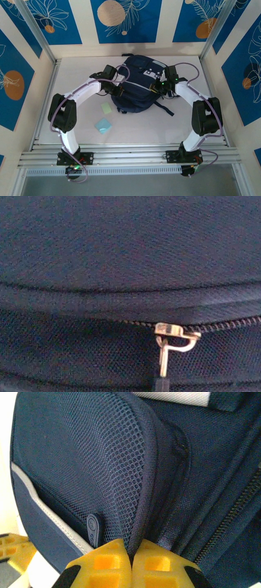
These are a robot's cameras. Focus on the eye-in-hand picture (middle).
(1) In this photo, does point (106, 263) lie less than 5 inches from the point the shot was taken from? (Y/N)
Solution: Y
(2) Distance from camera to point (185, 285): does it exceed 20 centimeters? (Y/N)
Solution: N
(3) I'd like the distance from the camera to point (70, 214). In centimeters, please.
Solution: Its depth is about 9.9 centimeters.
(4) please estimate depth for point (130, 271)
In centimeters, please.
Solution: About 9.6 centimeters.
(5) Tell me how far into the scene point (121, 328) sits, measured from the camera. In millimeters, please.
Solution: Maybe 102 millimeters.
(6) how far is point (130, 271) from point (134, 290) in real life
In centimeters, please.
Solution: They're about 0.6 centimeters apart.
